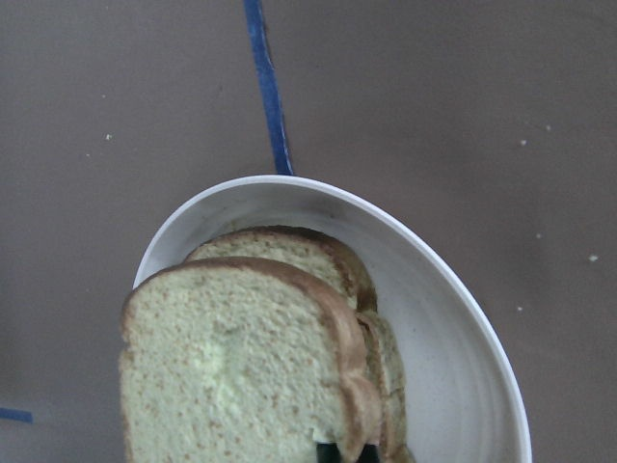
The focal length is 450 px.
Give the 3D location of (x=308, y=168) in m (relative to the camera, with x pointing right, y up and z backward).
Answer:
(0.000, 0.028, -0.205)

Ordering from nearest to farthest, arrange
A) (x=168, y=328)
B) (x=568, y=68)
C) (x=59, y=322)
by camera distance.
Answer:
1. (x=568, y=68)
2. (x=168, y=328)
3. (x=59, y=322)

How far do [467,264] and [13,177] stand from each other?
13.48 inches

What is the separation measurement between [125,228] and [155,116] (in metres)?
0.08

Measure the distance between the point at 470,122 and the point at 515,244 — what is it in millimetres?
48

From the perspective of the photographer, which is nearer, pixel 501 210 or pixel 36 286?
pixel 501 210

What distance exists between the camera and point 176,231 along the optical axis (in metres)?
0.22

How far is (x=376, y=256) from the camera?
0.617 feet

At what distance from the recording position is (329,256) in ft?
0.57

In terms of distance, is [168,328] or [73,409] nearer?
[168,328]

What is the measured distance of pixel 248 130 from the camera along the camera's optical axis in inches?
8.65

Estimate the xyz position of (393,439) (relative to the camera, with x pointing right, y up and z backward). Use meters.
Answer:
(0.034, -0.085, -0.180)

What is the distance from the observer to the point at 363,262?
0.19 metres

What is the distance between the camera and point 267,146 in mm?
215

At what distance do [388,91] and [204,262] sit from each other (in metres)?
0.10

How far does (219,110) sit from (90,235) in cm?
14.4

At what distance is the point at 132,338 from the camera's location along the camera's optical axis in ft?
0.60

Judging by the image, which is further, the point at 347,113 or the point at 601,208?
the point at 347,113

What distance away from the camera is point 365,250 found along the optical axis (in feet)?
0.62

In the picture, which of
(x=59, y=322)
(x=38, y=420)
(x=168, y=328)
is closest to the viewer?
(x=168, y=328)

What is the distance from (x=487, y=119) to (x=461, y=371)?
9.8cm

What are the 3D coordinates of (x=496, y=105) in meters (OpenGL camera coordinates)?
(0.067, 0.045, -0.161)

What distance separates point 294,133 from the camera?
206mm
